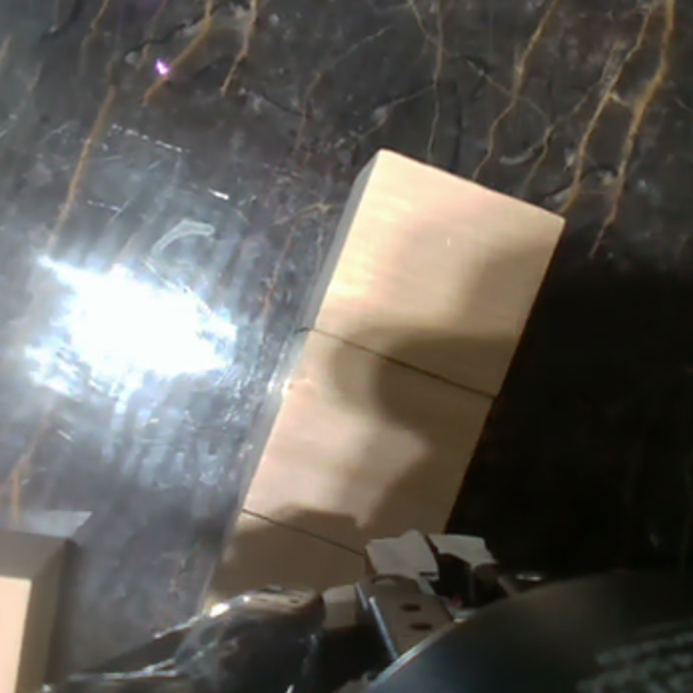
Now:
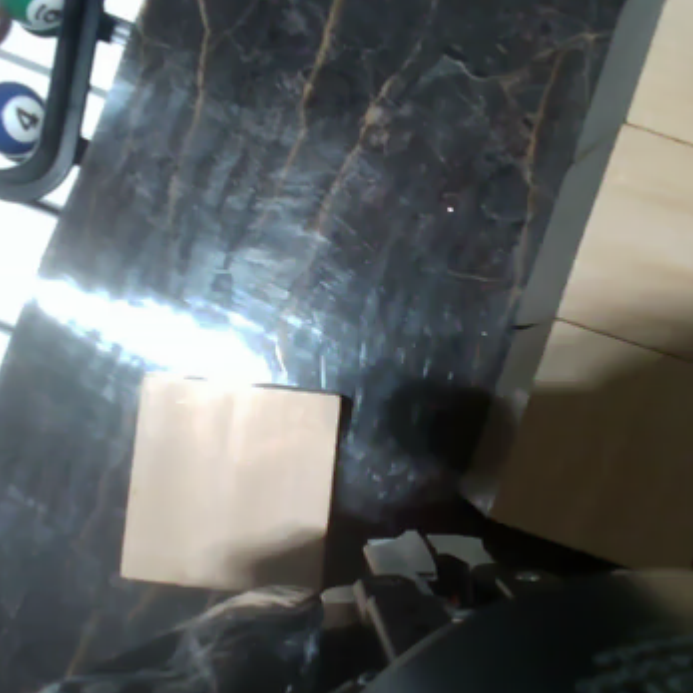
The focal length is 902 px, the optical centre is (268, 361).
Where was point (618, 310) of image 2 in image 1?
[299, 502]
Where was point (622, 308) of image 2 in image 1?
[303, 500]
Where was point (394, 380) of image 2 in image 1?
[126, 525]
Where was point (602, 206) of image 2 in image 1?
[289, 403]
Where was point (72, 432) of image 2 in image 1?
out of view
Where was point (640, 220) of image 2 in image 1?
[323, 418]
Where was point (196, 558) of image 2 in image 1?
out of view
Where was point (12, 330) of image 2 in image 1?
out of view
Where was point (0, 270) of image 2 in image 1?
out of view
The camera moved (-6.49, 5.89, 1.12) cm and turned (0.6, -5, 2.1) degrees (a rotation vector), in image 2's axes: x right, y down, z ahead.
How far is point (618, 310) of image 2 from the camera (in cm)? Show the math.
Match in image 1: (299, 502)
Lens distortion: small
Without the rotation = (299, 502) rotated by (-0.6, 5, -2.1) degrees = (384, 510)
Shift in x = 384 − 618 = -234 px
Pixels from centre = 384 − 268 = 116 px
Depth = (focal length × move right − pixels from centre × move ahead) / shift = (902 × (-6.49) − 116 × 1.12) / (-234) = (-5853.98 − 129.92) / (-234) = -5983.9 / (-234) = 25.6 cm
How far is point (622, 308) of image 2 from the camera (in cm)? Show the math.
Match in image 1: (303, 500)
Lens distortion: small
Without the rotation = (303, 500) rotated by (-0.6, 5, -2.1) degrees = (388, 508)
Shift in x = 388 − 622 = -234 px
Pixels from centre = 388 − 268 = 120 px
Depth = (focal length × move right − pixels from centre × move ahead) / shift = (902 × (-6.49) − 120 × 1.12) / (-234) = (-5853.98 − 134.4) / (-234) = -5988.38 / (-234) = 25.6 cm
